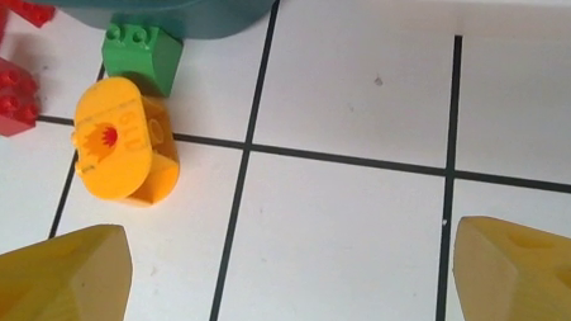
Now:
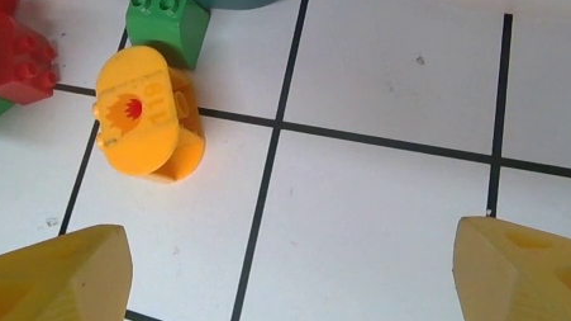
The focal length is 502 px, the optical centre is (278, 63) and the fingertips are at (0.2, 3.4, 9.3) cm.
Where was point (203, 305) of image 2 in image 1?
out of view
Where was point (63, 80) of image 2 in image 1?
[45, 112]
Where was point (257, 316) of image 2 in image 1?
out of view
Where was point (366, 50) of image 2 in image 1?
[328, 73]
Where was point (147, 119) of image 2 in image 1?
[122, 146]
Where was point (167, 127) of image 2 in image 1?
[141, 153]
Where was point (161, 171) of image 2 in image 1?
[137, 195]
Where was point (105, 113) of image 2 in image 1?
[83, 142]
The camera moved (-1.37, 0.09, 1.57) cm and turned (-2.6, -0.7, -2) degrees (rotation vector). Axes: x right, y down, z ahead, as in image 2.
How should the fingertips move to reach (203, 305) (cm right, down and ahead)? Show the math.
Same point in image 1: out of view, so can't triangulate
Estimated depth ≈ 22.5 cm
Right of the camera = (x - centre x) * depth / focal length = (203 - 278) * 22.5 / 502 = -3.4 cm
Down from the camera = (y - centre y) * depth / focal length = (305 - 63) * 22.5 / 502 = 10.8 cm
Offset = (right, down, depth) - fingertips = (-3.4, 10.8, 22.5) - (0.2, 3.4, 9.3) = (-3.6, 7.4, 13.2) cm
Would the fingertips close on that exact spot? no
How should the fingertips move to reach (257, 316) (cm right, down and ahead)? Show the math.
Same point in image 1: out of view, so can't triangulate
Estimated depth ≈ 21.8 cm
Right of the camera = (x - centre x) * depth / focal length = (257 - 278) * 21.8 / 502 = -0.9 cm
Down from the camera = (y - centre y) * depth / focal length = (316 - 63) * 21.8 / 502 = 11.0 cm
Offset = (right, down, depth) - fingertips = (-0.9, 11.0, 21.8) - (0.2, 3.4, 9.3) = (-1.1, 7.6, 12.5) cm
Would the fingertips close on that exact spot? no
